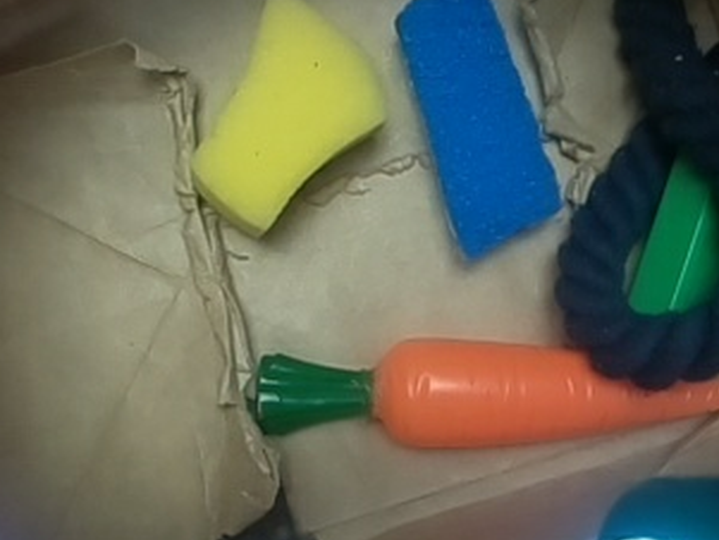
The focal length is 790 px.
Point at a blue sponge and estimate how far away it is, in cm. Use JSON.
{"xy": [476, 115], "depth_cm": 20.0}
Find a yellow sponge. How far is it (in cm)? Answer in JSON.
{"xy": [290, 115], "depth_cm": 19.5}
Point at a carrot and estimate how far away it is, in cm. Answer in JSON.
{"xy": [500, 395], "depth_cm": 20.2}
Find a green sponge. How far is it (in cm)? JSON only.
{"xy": [674, 244], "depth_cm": 19.4}
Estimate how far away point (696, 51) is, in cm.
19.3
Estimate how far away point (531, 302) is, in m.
0.220
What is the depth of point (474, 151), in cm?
20.1
